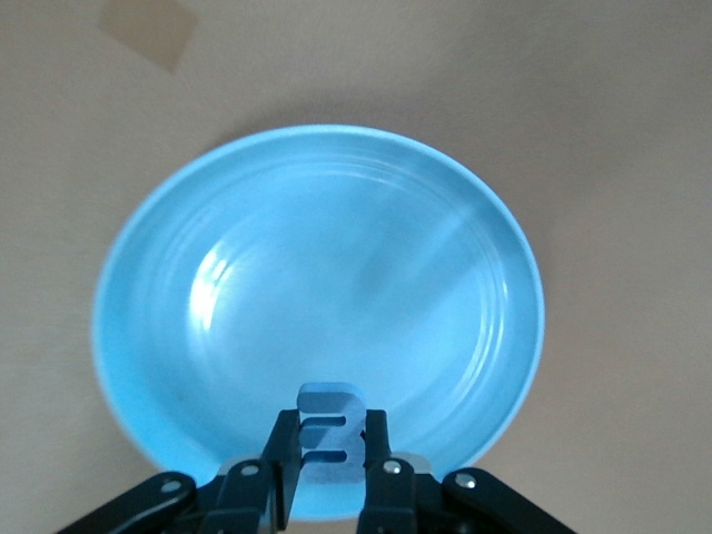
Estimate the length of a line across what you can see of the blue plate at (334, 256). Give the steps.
Physical size ≈ 18.8 cm
Edge pixels: (94, 308), (543, 298)
Size in the image = √((543 − 94)² + (308 − 298)²) = 449 px
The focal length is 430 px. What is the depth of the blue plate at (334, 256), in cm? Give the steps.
Depth = focal length × physical size ÷ size in the image = 430 × 18.8 ÷ 449 = 18.0 cm
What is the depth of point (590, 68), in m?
0.182
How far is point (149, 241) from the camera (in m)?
0.173
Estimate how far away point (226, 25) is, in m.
0.162
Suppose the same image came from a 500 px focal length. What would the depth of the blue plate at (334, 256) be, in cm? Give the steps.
Depth = focal length × physical size ÷ size in the image = 500 × 18.8 ÷ 449 = 20.9 cm
